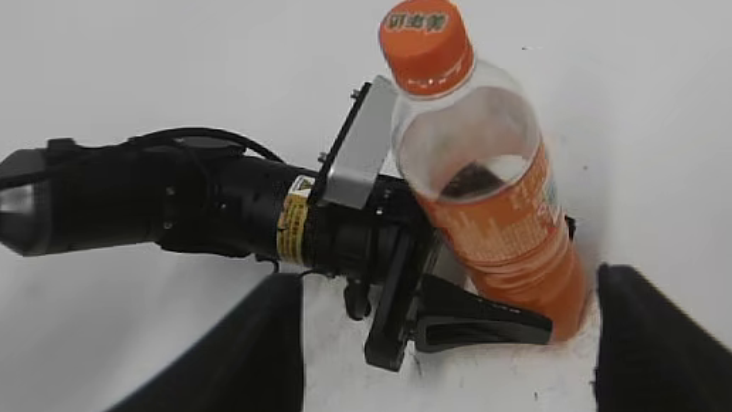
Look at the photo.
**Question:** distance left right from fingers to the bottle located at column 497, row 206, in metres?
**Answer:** From here, 0.020 m to the right.

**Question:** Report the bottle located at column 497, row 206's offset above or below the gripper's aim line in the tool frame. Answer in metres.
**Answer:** You'd move 0.047 m down.

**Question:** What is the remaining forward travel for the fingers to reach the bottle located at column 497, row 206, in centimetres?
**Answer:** Something like 13.9 cm.

